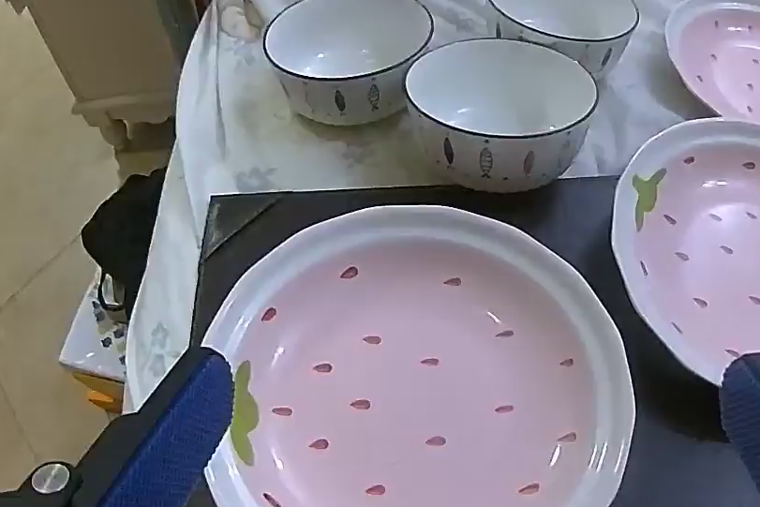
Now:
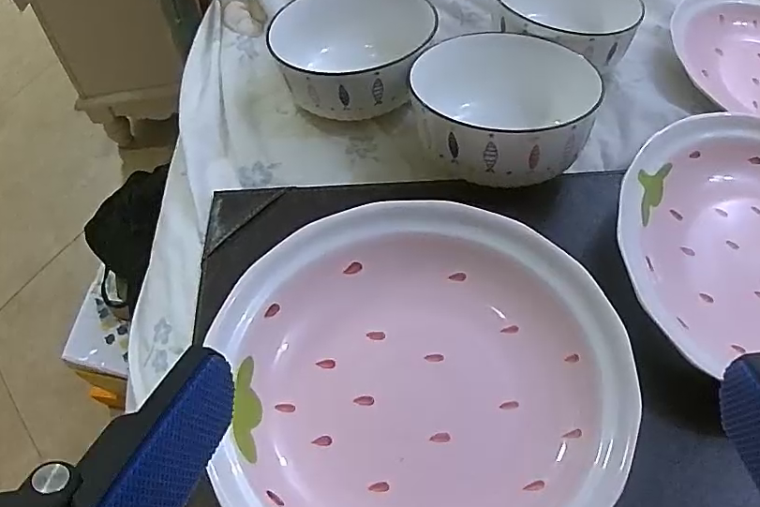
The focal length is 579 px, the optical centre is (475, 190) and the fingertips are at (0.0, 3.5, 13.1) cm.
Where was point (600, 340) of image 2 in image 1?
[595, 345]
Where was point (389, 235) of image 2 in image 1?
[385, 240]
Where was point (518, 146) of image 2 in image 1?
[513, 152]
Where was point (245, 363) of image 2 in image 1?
[243, 366]
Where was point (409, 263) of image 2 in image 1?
[404, 268]
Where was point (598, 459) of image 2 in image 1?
[592, 462]
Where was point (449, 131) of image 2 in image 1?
[444, 137]
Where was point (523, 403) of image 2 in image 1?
[518, 407]
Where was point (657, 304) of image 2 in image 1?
[651, 308]
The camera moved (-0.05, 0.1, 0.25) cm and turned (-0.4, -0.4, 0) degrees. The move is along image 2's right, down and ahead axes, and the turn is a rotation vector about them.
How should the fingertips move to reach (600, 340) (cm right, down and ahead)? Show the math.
Match in image 1: (595, 345)
Lens distortion: small
Corrected for the turn = (595, 345) rotated by (0.4, 0.4, 0) degrees = (599, 341)
Disparity in x = 599 - 600 = -1 px, too small to triangulate
Depth by eye ~ 26.2 cm
Right of the camera ~ 5.9 cm
Down from the camera ~ 7.1 cm
Offset = (right, down, depth) - fingertips = (5.9, 7.1, 26.2) - (0.0, 3.5, 13.1) = (5.9, 3.6, 13.1) cm
Between the fingers? no
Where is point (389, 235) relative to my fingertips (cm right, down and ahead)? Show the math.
Match in image 1: (385, 240)
Lens distortion: small
Corrected for the turn = (385, 240) rotated by (0.4, 0.4, 0) degrees = (389, 236)
Disparity in y = 236 - 235 = 1 px, too small to triangulate
Depth by eye ~ 29.4 cm
Right of the camera = (x - centre x) * depth / focal length = (389 - 475) * 29.4 / 579 = -4.4 cm
Down from the camera = (y - centre y) * depth / focal length = (235 - 190) * 29.4 / 579 = 2.3 cm
Offset = (right, down, depth) - fingertips = (-4.4, 2.3, 29.4) - (0.0, 3.5, 13.1) = (-4.4, -1.2, 16.3) cm
Between the fingers? no
